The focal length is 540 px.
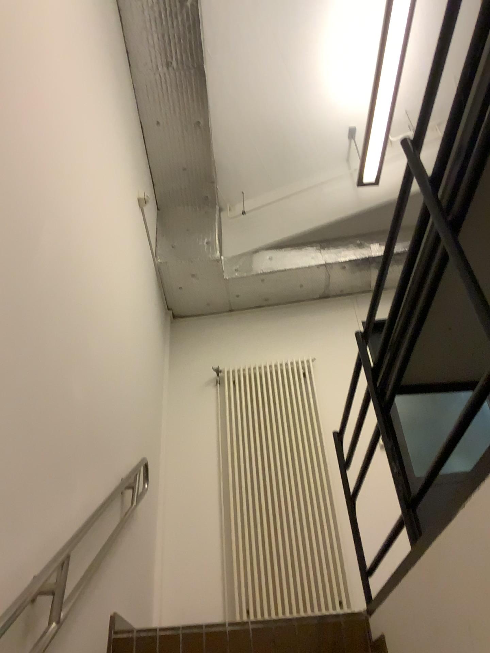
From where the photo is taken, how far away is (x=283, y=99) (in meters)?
4.55

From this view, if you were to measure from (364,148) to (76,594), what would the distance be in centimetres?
349

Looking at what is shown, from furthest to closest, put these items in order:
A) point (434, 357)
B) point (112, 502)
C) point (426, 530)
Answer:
point (112, 502) > point (434, 357) > point (426, 530)

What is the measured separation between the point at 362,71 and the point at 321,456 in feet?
10.2

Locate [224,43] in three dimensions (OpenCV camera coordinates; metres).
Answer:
(-0.15, -2.13, 4.16)

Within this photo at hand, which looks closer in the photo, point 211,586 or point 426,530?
point 426,530

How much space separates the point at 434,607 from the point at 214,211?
3.92 metres

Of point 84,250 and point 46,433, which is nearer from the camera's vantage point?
point 46,433

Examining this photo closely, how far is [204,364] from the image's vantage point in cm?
477

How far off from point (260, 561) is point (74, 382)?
2182 millimetres

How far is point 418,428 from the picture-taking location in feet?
14.3

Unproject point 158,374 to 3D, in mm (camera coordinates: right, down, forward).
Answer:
(-750, 482, 4727)

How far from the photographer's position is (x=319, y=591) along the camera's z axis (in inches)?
136

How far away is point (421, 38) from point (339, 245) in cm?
171

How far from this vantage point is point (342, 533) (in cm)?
366

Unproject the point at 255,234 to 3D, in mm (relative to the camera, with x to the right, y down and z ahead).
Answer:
(103, -779, 4926)

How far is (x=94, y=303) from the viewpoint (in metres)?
2.53

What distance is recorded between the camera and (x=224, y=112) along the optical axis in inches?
181

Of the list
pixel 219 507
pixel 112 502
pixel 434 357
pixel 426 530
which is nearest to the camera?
pixel 426 530

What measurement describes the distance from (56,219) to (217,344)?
115 inches

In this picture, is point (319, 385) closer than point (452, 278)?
No

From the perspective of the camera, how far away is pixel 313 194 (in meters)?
4.91

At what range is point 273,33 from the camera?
4.13 m
